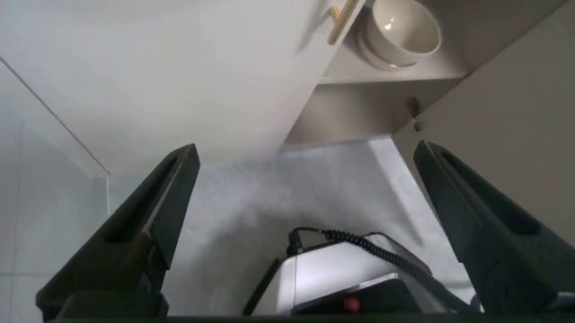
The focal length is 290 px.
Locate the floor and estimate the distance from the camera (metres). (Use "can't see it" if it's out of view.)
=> 297,198, 0.88 metres
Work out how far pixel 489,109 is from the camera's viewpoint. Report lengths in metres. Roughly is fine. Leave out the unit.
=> 0.62
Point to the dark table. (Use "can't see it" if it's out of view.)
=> can't see it
